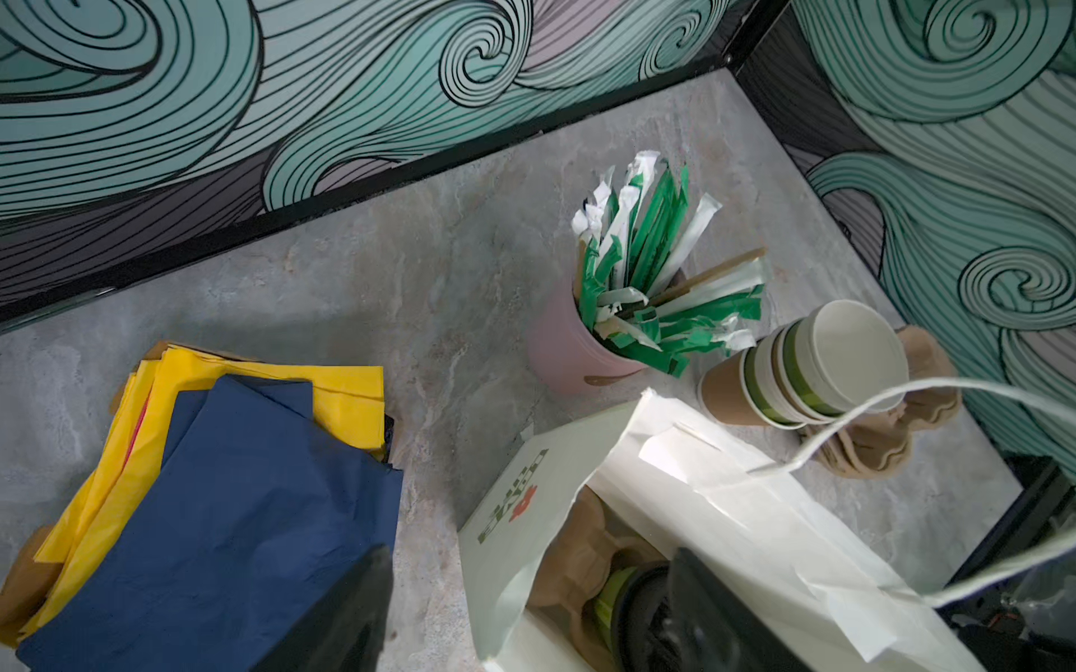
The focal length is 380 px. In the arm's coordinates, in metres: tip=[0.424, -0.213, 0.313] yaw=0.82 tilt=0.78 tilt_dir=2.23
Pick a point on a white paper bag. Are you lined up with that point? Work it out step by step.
White paper bag: pixel (659, 460)
Going straight down, the gripper lands at: (480, 495)
Offset right in the image ≈ 0.084 m
Offset up in the image ≈ 0.025 m
Image right, in the arm's axes = (cos(yaw), sin(yaw)) = (cos(0.82), sin(0.82)) = (0.682, 0.731)
Image up, in the arm's axes = (-sin(yaw), cos(yaw)) = (-0.731, 0.682)
Move = offset right × image right + offset up × image up = 0.084 × (0.682, 0.731) + 0.025 × (-0.731, 0.682) = (0.039, 0.078) m
Target = tip + move = (0.424, -0.213) + (0.039, 0.078) = (0.463, -0.135) m
Distance to move = √(0.039² + 0.078²) = 0.087 m
Lined up (within 0.02 m)? 0.087 ≥ 0.02, so no
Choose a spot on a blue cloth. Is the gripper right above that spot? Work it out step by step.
Blue cloth: pixel (267, 507)
Going straight down, the gripper lands at: (480, 495)
Offset right in the image ≈ -0.168 m
Offset up in the image ≈ -0.001 m
Image right, in the arm's axes = (cos(yaw), sin(yaw)) = (cos(0.82), sin(0.82)) = (0.682, 0.731)
Image up, in the arm's axes = (-sin(yaw), cos(yaw)) = (-0.731, 0.682)
Move = offset right × image right + offset up × image up = -0.168 × (0.682, 0.731) + (-0.001) × (-0.731, 0.682) = (-0.114, -0.123) m
Target = tip + move = (0.424, -0.213) + (-0.114, -0.123) = (0.310, -0.336) m
Distance to move = √((-0.114)² + (-0.123)²) = 0.168 m
Lined up (within 0.02 m)? 0.168 ≥ 0.02, so no
